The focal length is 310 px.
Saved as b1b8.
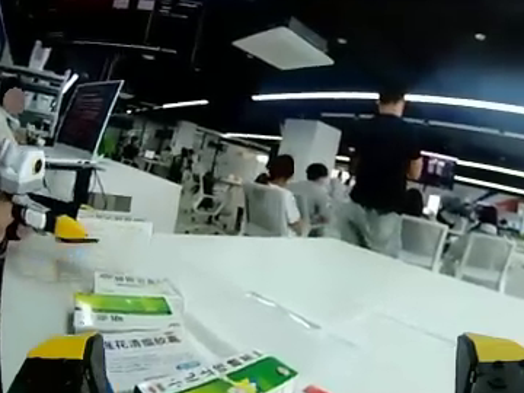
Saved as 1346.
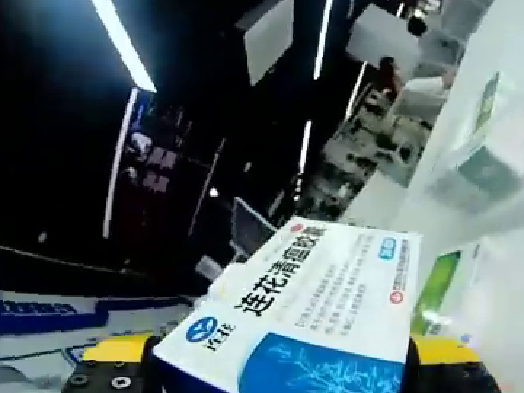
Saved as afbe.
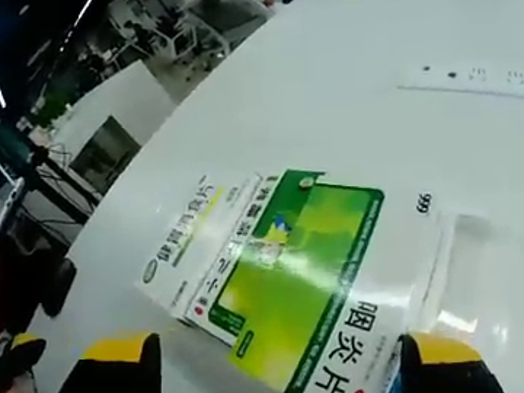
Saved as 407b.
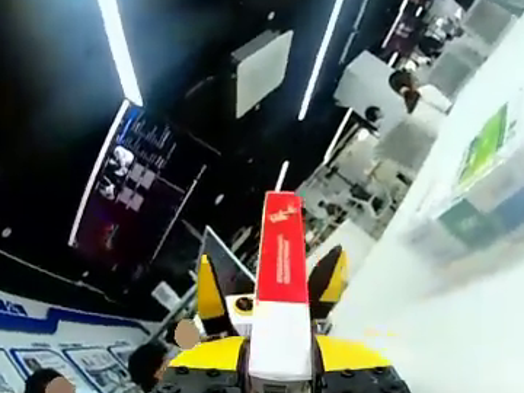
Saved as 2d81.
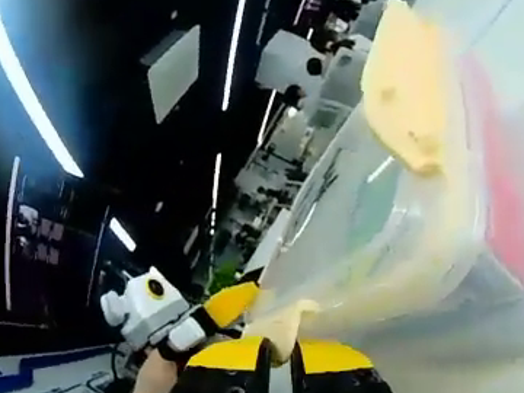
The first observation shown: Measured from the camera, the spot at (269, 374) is 212 mm away.
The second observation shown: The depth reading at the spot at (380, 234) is 153 mm.
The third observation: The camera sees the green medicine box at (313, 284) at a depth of 144 mm.
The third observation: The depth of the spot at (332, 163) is 278 mm.
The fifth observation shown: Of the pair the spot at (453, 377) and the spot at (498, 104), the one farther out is the spot at (498, 104).
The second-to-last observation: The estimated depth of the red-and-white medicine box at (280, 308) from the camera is 122 mm.
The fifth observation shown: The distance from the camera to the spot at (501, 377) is 88 mm.
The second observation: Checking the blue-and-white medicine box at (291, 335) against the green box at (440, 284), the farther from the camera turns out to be the green box.
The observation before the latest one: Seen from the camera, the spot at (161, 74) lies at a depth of 2543 mm.
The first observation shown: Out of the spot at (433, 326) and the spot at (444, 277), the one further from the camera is the spot at (444, 277).
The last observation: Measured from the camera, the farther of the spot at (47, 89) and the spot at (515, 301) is the spot at (47, 89).
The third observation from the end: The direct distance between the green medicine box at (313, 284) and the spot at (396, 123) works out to 197 mm.
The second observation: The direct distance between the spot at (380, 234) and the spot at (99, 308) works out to 3067 mm.
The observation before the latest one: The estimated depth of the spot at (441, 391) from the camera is 157 mm.
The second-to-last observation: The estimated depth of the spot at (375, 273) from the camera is 563 mm.
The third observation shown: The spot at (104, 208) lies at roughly 506 mm from the camera.
